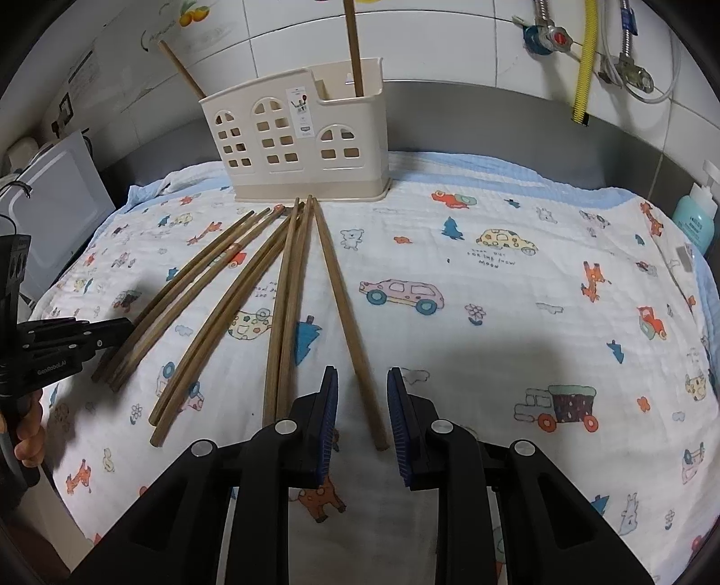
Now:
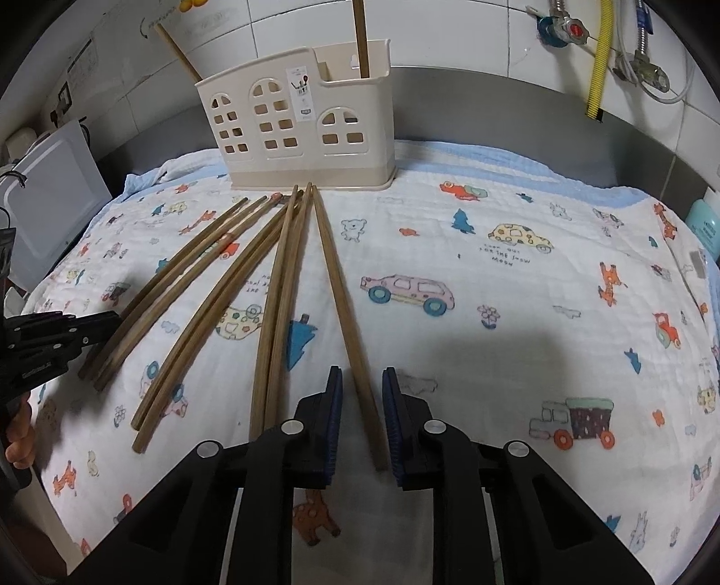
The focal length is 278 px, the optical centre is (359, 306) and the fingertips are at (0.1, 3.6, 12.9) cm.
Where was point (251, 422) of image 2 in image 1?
[264, 414]
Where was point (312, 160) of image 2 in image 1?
[311, 174]
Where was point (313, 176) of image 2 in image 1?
[313, 189]
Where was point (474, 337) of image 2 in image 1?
[462, 333]
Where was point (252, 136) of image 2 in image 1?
[255, 151]
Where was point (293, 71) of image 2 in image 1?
[292, 91]
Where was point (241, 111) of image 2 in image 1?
[244, 128]
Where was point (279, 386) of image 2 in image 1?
[289, 381]
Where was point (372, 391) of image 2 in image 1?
[371, 383]
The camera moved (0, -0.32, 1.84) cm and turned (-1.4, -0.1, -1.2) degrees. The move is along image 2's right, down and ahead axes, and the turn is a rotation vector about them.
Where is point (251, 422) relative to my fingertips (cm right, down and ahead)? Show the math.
Same point in image 1: (264, 414)
Lens distortion: too large to triangulate
Depth by eye ≈ 11.6 cm
Right of the camera ≈ -5.1 cm
Down from the camera ≈ 5.5 cm
From the fingertips = (right, down, depth) - fingertips = (-5.1, 5.5, 11.6) - (0.1, 3.6, 12.9) = (-5.2, 1.9, -1.3) cm
Between the fingers? no
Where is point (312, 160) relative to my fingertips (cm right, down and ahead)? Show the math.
Same point in image 1: (311, 174)
Lens distortion: too large to triangulate
Depth by eye ≈ 23.0 cm
Right of the camera ≈ -4.4 cm
Down from the camera ≈ -13.5 cm
From the fingertips = (right, down, depth) - fingertips = (-4.4, -13.5, 23.0) - (0.1, 3.6, 12.9) = (-4.5, -17.1, 10.1) cm
Between the fingers? no
